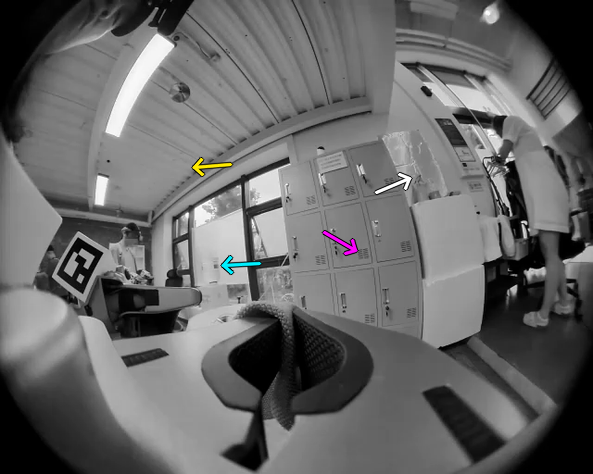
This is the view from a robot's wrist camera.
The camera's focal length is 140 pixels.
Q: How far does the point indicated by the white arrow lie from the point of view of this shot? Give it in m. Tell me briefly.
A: About 0.86 metres from the camera.
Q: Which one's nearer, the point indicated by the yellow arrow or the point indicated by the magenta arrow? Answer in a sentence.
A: The point indicated by the magenta arrow is closer to the camera.
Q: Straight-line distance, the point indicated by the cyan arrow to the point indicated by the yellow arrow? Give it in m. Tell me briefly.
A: Roughly 1.89 metres.
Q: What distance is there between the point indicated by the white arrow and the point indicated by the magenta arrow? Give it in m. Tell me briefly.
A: About 0.73 metres.
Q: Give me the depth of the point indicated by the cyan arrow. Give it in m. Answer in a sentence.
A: I'd estimate 2.24 metres.
